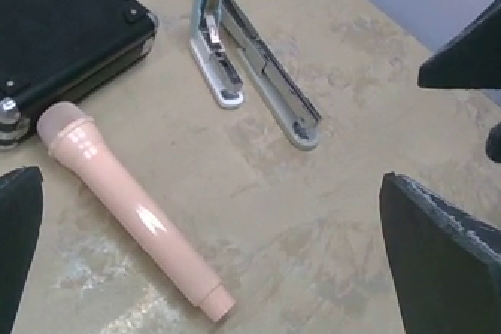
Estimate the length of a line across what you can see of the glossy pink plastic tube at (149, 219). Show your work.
Physical span ≈ 23.0 cm
Edges: (46, 111), (232, 305)
Apparent span = √((232 - 46)² + (305 - 111)²) = 269 px
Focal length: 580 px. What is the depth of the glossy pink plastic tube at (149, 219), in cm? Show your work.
Distance = focal length · physical span / apparent span = 580 · 23.0 / 269 = 49.6 cm
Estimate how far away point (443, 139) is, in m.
0.73
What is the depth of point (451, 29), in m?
0.87
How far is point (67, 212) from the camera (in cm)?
50.1
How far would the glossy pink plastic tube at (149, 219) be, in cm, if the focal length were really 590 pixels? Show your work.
Distance = focal length · physical span / apparent span = 590 · 23.0 / 269 = 50.4 cm
